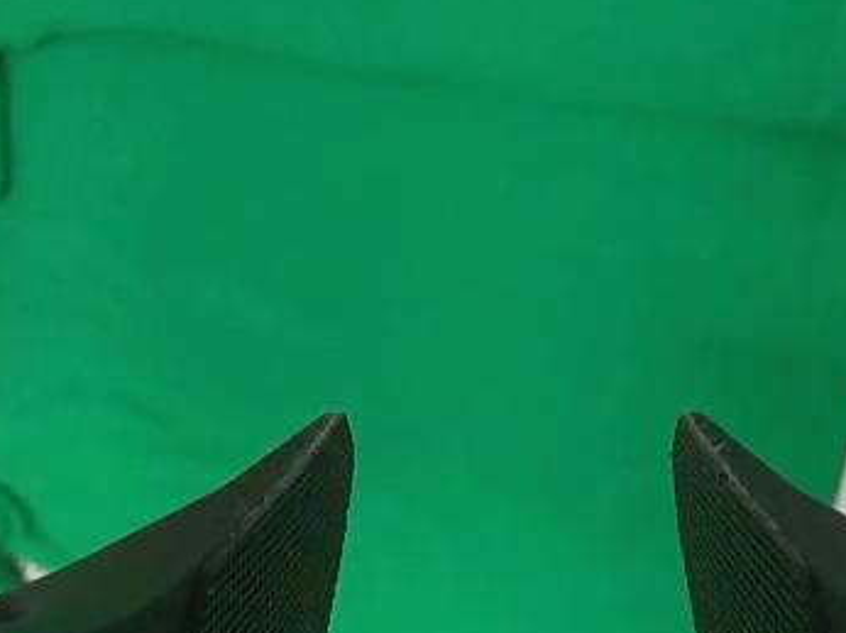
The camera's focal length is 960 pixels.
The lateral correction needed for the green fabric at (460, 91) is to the left.
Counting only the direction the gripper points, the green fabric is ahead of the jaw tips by 0.172 meters.
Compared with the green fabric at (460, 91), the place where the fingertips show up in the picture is lower.
